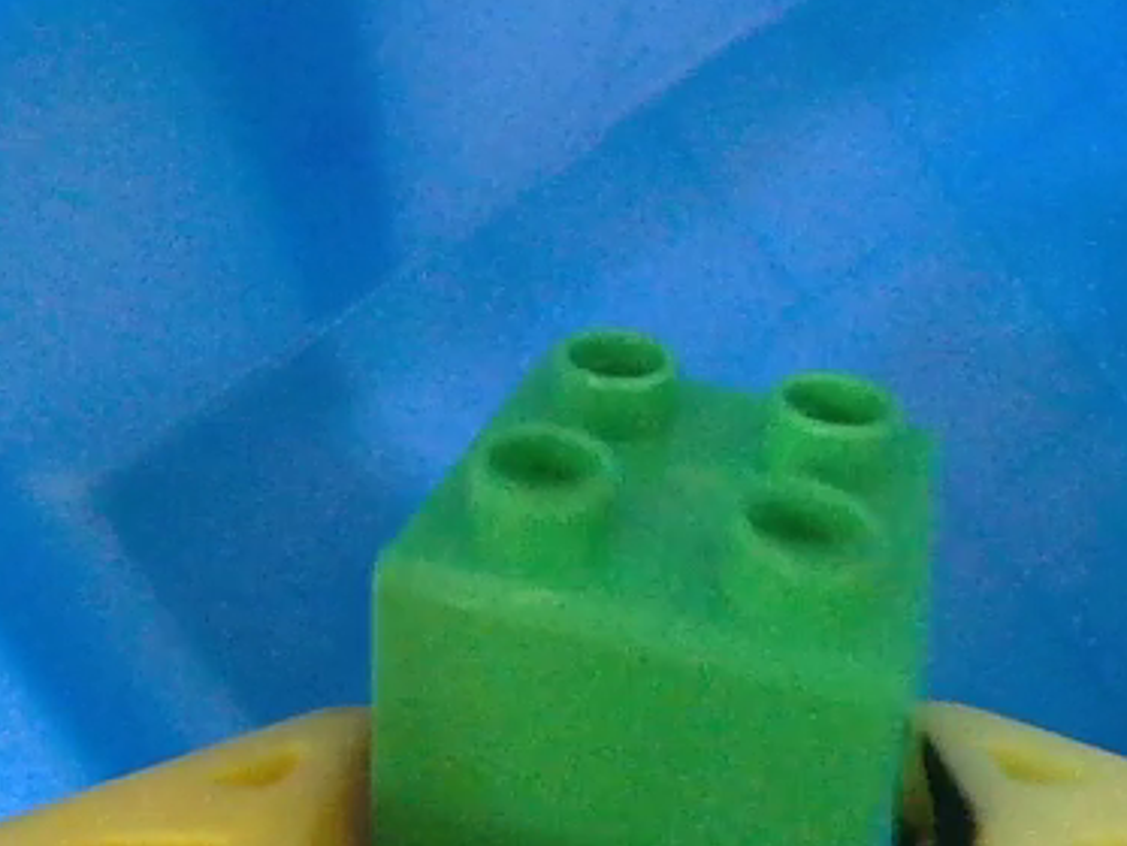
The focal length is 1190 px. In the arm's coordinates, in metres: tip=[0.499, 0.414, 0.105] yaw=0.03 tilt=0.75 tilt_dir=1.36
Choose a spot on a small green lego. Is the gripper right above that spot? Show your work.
Small green lego: at (654, 605)
Spot straight below the gripper: (642, 771)
Offset right in the image ≈ -0.005 m
Offset up in the image ≈ 0.012 m
Image right, in the arm's axes = (cos(yaw), sin(yaw)) = (cos(0.03), sin(0.03)) = (1.000, 0.030)
Image up, in the arm's axes = (-sin(yaw), cos(yaw)) = (-0.030, 1.000)
Move = offset right * image right + offset up * image up = -0.005 * (1.000, 0.030) + 0.012 * (-0.030, 1.000) = (-0.005, 0.012) m
Target = tip + move = (0.499, 0.414) + (-0.005, 0.012) = (0.494, 0.426) m
Length of the move = sqrt((-0.005)^2 + 0.012^2) = 0.013 m
Lined up (within 0.02 m)? 0.013 < 0.02, so yes
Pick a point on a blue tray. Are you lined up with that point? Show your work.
Blue tray: at (1043, 10)
Spot straight below the gripper: (642, 771)
Offset right in the image ≈ 0.089 m
Offset up in the image ≈ 0.116 m
Image right, in the arm's axes = (cos(yaw), sin(yaw)) = (cos(0.03), sin(0.03)) = (1.000, 0.030)
Image up, in the arm's axes = (-sin(yaw), cos(yaw)) = (-0.030, 1.000)
Move = offset right * image right + offset up * image up = 0.089 * (1.000, 0.030) + 0.116 * (-0.030, 1.000) = (0.086, 0.119) m
Target = tip + move = (0.499, 0.414) + (0.086, 0.119) = (0.585, 0.533) m
Length of the move = sqrt(0.086^2 + 0.119^2) = 0.147 m
Lined up (within 0.02 m)? 0.147 >= 0.02, so no
